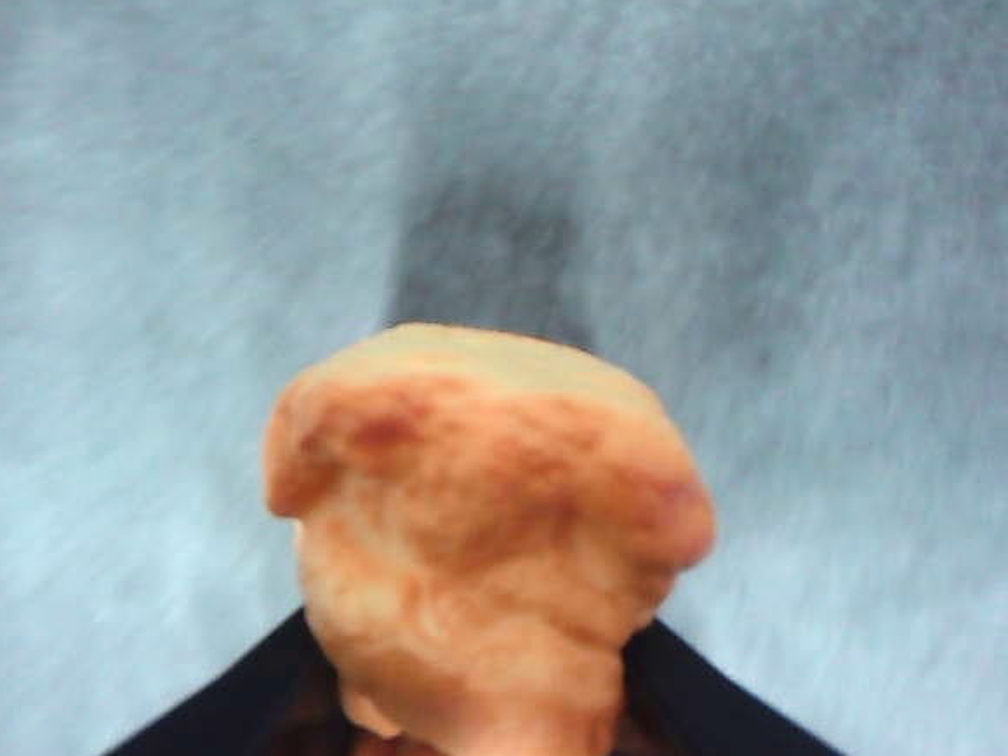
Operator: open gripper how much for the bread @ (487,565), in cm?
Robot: Around 4.6 cm.
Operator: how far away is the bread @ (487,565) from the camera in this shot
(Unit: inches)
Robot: Around 3.1 in.
